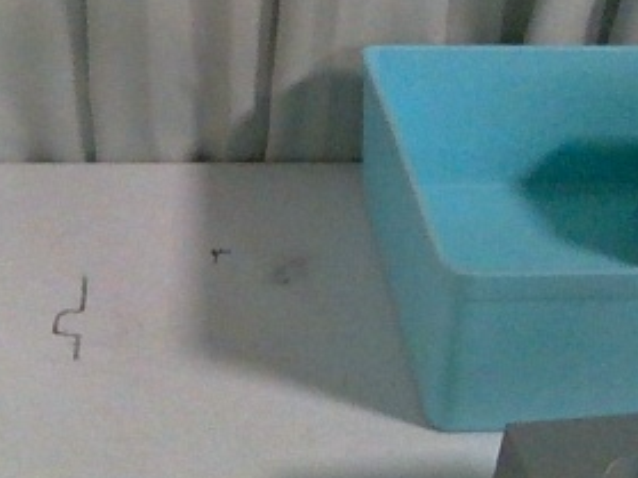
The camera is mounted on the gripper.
pixel (149, 378) distance from viewpoint: 0.46m
real distance pixel (501, 60) to pixel (300, 261): 0.18m
camera-to-pixel (44, 268) distance: 0.53m
